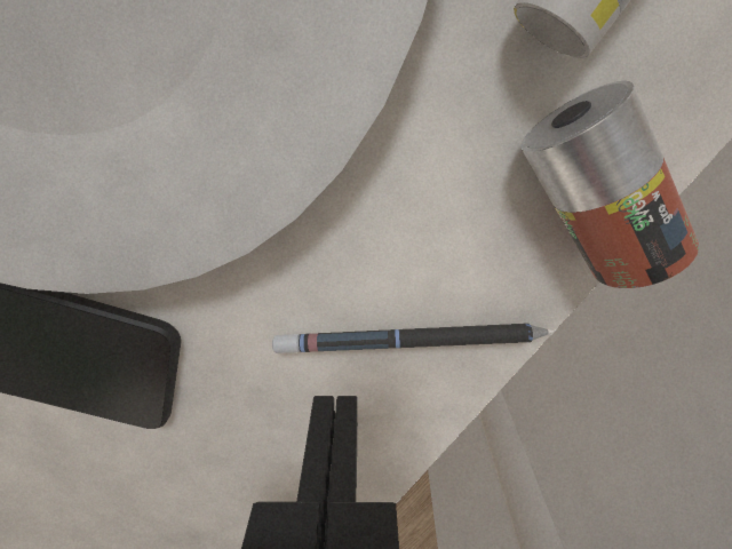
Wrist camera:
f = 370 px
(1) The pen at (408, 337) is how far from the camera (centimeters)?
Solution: 16.7 centimetres
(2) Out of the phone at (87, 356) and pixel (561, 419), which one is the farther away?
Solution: Pixel (561, 419)
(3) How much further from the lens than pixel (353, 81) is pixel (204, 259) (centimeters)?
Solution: 2.7 centimetres
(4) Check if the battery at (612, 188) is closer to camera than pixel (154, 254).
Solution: Yes
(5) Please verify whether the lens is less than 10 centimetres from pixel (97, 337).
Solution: No
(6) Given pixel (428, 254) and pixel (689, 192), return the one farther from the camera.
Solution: Pixel (689, 192)
